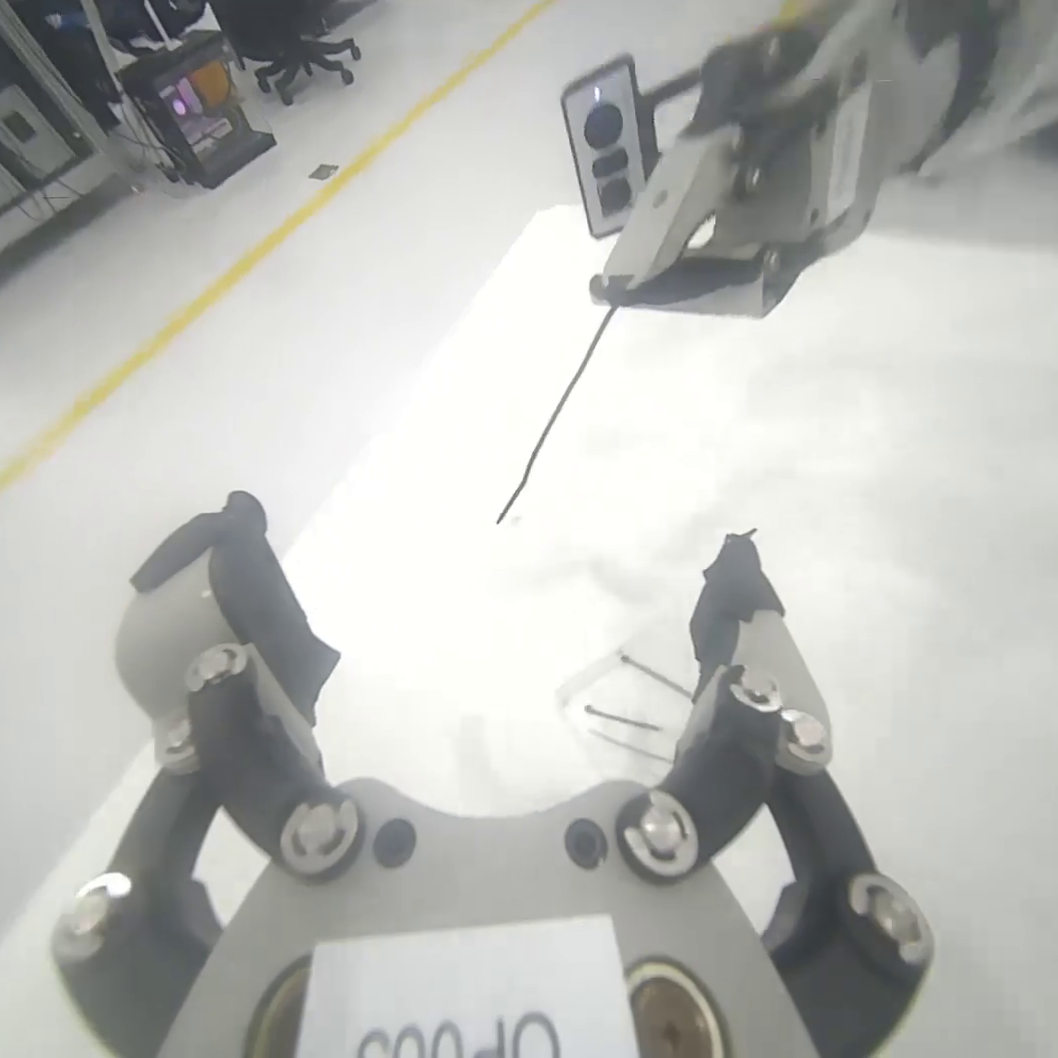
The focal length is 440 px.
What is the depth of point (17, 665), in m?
1.17
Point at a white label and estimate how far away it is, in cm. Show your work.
Position in the image: (529, 990)
Opposite edges: (309, 986), (624, 986)
Size in pixels = 624 - 309 = 315 px
Physical size ~ 3.3 cm
Distance = focal length * physical size / size in pixels = 440 * 3.3 / 315 = 4.6 cm
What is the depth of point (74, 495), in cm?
142.5
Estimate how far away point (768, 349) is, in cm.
44.4
